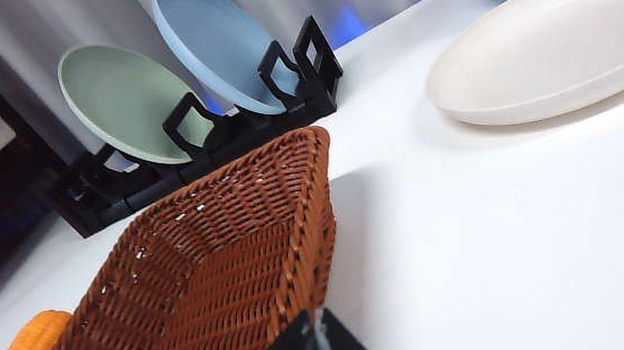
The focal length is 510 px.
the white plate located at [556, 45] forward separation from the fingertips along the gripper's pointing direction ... 32 centimeters
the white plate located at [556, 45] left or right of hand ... right
